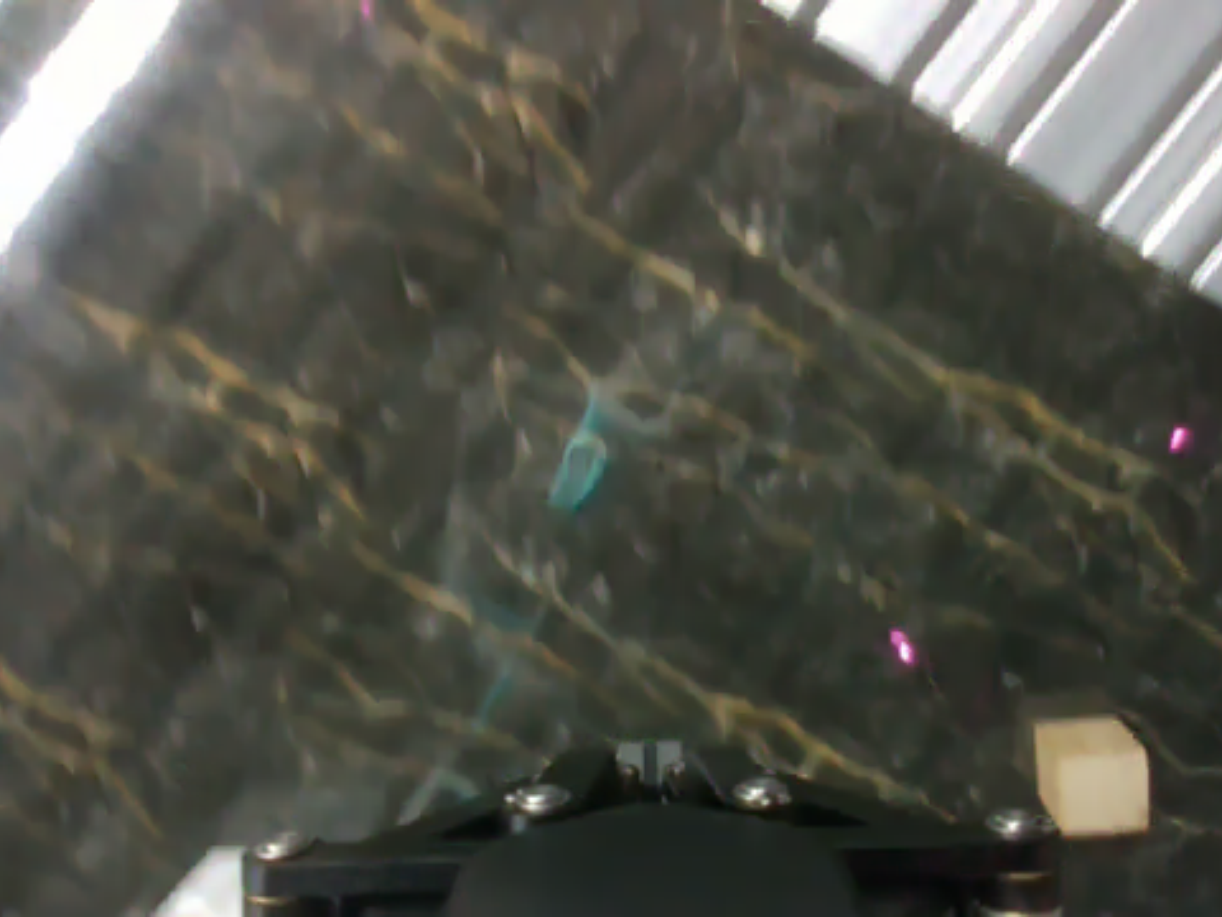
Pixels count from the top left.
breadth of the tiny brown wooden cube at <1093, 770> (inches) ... 1.4
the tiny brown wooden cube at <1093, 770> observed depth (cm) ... 38.6
